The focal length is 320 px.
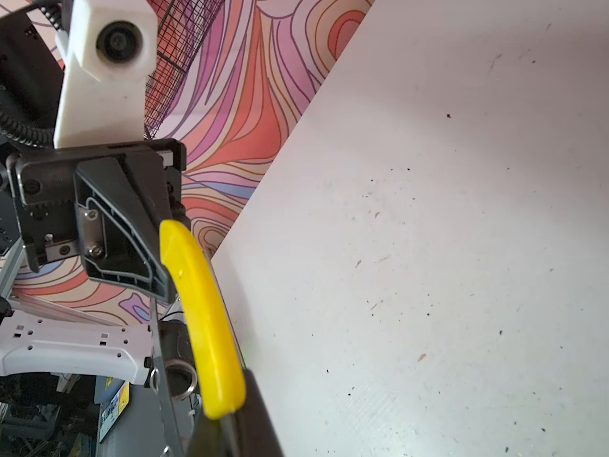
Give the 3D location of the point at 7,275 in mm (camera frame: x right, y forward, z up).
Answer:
(-600, 539, -93)

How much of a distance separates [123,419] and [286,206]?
615 millimetres

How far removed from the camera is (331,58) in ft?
2.30

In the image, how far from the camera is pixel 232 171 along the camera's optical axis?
2.324ft

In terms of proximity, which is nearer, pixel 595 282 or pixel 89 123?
pixel 89 123

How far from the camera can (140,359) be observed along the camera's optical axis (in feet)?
1.36

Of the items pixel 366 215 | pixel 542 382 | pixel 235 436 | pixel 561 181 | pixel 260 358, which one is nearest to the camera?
pixel 235 436

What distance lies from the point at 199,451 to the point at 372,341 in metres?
0.35

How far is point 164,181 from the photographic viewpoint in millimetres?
155

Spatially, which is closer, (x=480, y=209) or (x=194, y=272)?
(x=194, y=272)

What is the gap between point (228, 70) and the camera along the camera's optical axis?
0.61 m

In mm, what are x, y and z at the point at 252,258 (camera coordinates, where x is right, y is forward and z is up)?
(-103, 611, -52)

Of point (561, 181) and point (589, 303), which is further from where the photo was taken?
point (561, 181)

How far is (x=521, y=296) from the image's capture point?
1.061 feet

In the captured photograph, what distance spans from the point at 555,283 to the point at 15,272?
0.82 metres

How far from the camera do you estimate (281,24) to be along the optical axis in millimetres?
620

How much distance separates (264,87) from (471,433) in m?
0.59

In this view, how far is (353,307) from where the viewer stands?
1.397ft

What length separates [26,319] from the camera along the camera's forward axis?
1.184 ft

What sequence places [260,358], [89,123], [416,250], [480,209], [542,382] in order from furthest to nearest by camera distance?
[260,358], [416,250], [480,209], [542,382], [89,123]

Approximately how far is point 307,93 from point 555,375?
0.59 meters

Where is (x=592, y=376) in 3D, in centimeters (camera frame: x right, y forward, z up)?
(18.9, 28.2, -9.2)

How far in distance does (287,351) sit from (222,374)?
1.364 feet
